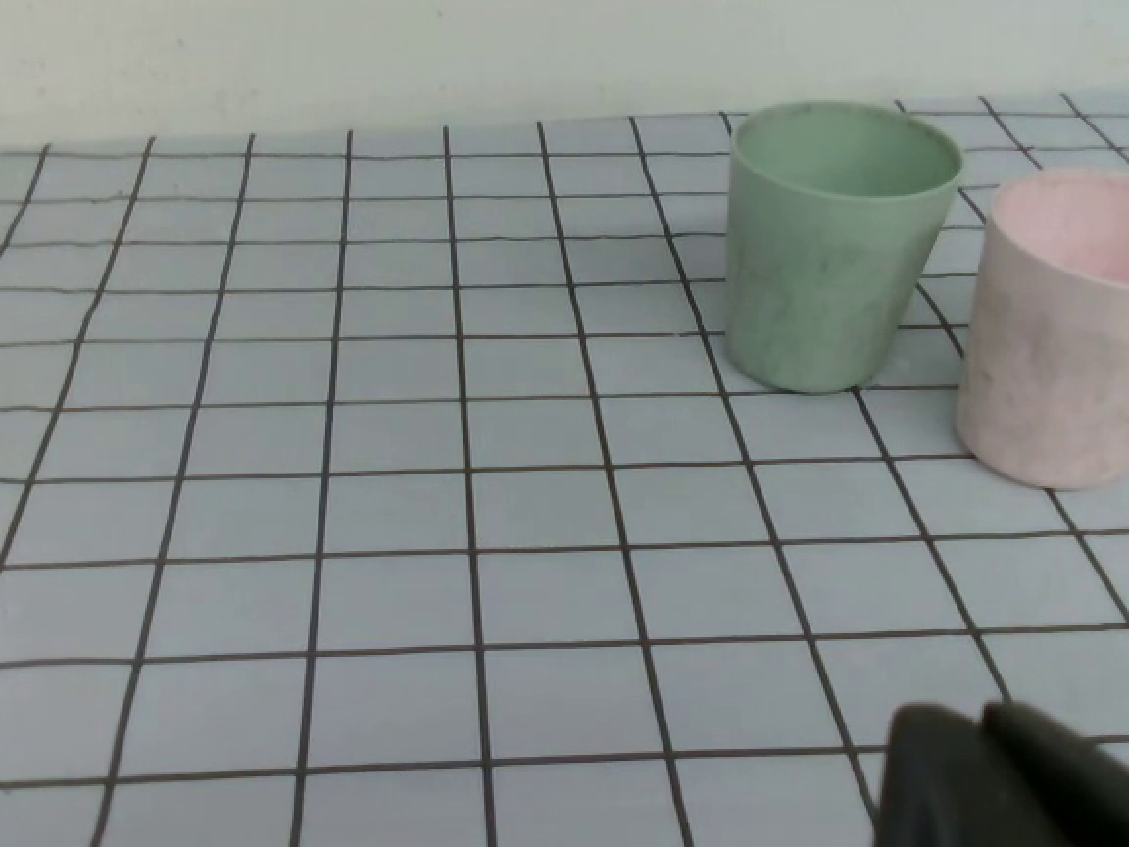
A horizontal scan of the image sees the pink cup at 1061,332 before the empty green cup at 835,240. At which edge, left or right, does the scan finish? left
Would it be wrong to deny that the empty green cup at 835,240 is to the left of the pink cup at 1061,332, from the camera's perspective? yes
